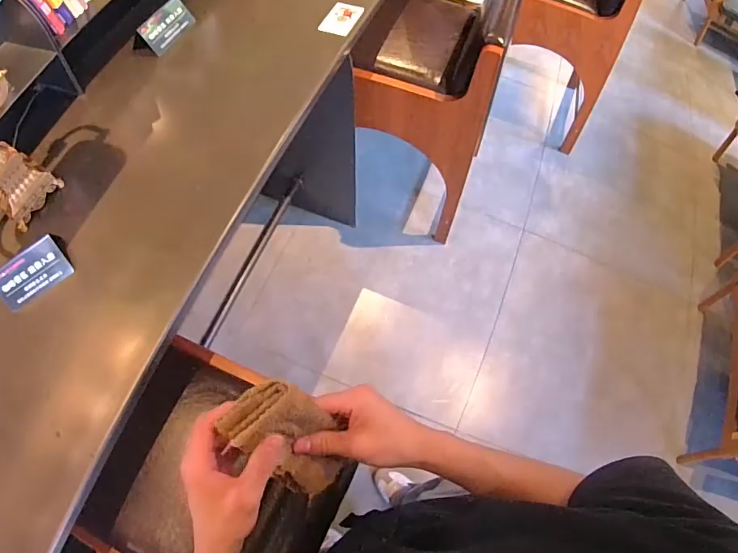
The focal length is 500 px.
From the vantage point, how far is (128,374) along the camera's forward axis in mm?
716

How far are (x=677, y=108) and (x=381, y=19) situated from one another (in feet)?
6.327

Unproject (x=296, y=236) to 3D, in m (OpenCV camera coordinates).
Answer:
(-0.261, -0.144, 1.780)

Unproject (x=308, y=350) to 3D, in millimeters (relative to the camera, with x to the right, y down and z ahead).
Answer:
(-197, 245, 1620)

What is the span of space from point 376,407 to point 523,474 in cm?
15.8

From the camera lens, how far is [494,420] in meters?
1.533

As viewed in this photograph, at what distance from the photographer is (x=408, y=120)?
4.239 ft

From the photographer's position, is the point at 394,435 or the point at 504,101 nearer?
the point at 394,435

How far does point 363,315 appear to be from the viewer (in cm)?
169.3

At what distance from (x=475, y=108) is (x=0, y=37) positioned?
1.170m

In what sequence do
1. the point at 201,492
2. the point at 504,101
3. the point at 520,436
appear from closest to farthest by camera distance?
1. the point at 201,492
2. the point at 520,436
3. the point at 504,101

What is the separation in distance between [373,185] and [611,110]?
1403 millimetres

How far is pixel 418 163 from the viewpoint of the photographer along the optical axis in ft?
6.118

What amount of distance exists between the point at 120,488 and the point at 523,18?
1.817 m

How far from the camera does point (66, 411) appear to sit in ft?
2.226

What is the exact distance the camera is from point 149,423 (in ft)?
2.753

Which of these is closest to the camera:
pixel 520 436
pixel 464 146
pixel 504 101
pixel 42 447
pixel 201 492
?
pixel 201 492

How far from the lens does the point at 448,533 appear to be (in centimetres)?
38.7

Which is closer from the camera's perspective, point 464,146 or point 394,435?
point 394,435

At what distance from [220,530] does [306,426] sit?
12.2 cm

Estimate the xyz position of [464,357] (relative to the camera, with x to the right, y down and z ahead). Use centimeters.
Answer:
(32.2, 27.0, 163.4)

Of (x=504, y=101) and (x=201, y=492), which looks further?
(x=504, y=101)

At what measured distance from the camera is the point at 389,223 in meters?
1.839
